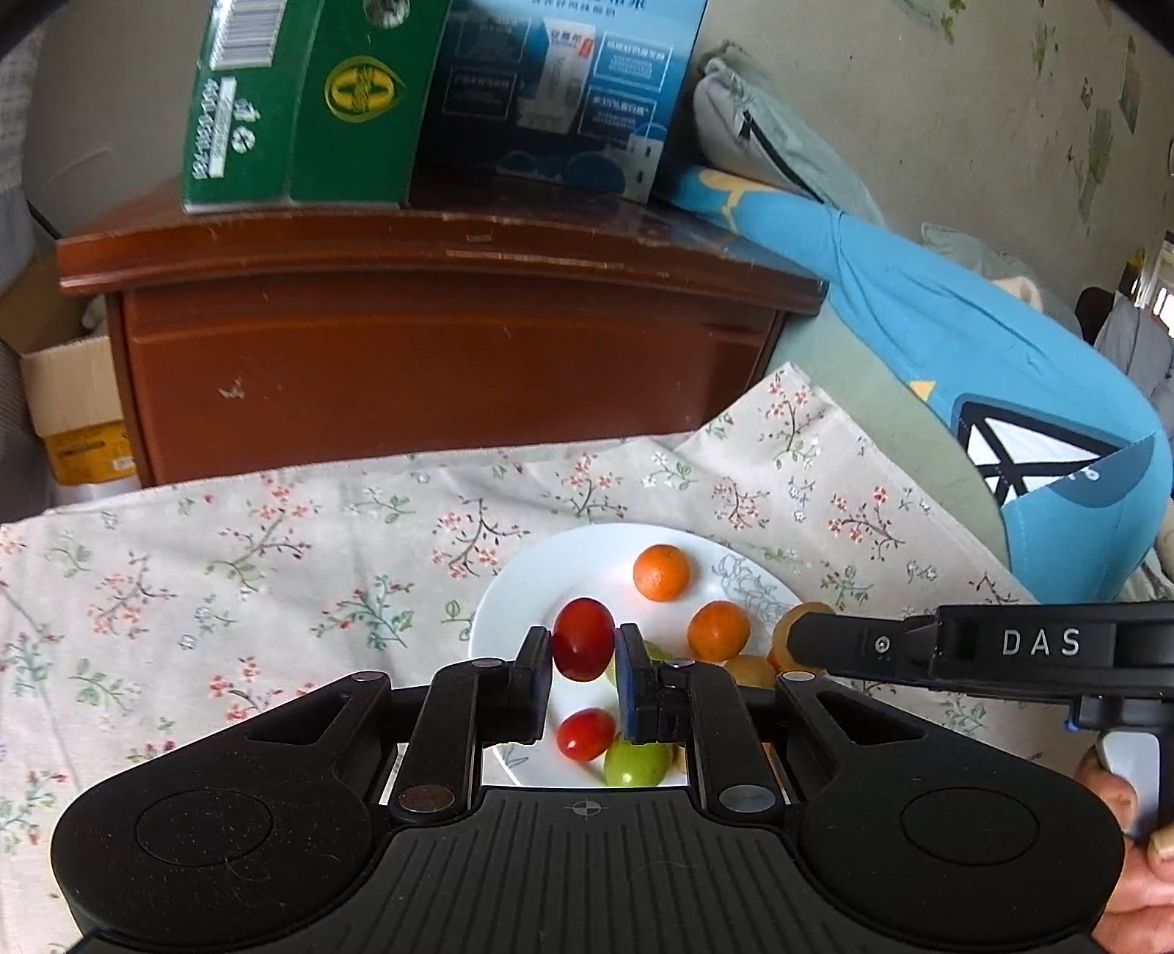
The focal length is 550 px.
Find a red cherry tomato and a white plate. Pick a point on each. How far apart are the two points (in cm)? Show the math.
Red cherry tomato: at (585, 630), depth ≈ 14.3 cm
White plate: at (588, 561), depth ≈ 30.7 cm
Offset in the image plane ≈ 0.3 cm
Depth offset = 30.7 - 14.3 = 16.4 cm
Distance = sqrt(offset in the image plane^2 + depth offset^2) = sqrt(0.3^2 + 16.4^2) = 16.4 cm
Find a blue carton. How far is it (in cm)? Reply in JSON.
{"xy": [556, 91], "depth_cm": 39.9}
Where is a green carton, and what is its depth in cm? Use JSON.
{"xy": [312, 94], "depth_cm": 16.6}
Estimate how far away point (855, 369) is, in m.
0.363
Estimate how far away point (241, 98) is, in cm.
15.3
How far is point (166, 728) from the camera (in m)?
0.173
